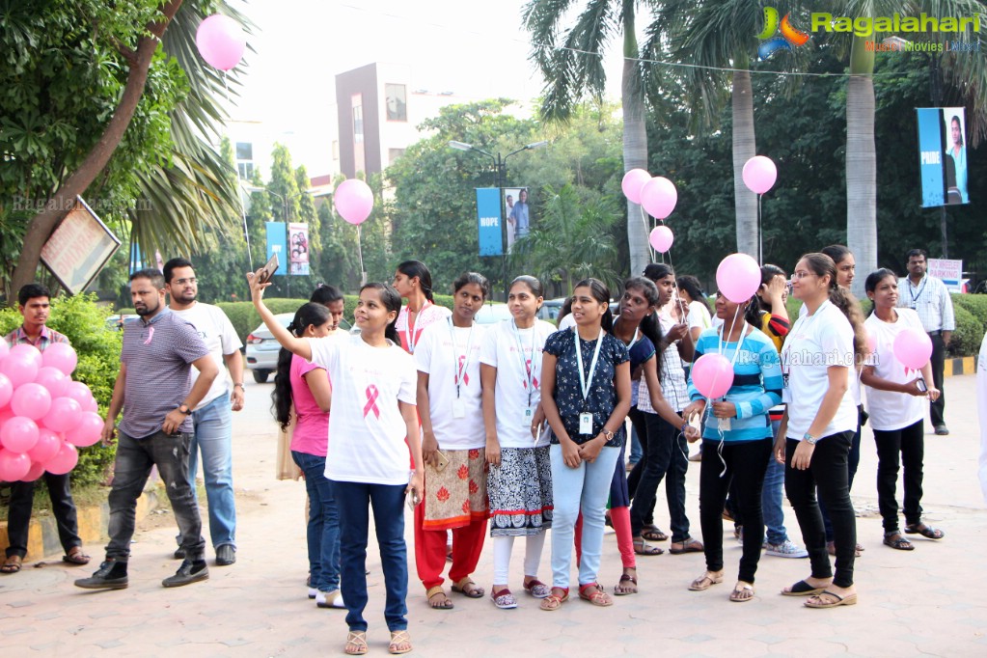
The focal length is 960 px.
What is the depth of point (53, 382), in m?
5.238
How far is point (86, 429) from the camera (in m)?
5.395
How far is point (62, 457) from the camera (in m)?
5.449
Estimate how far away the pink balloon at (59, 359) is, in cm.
547.3
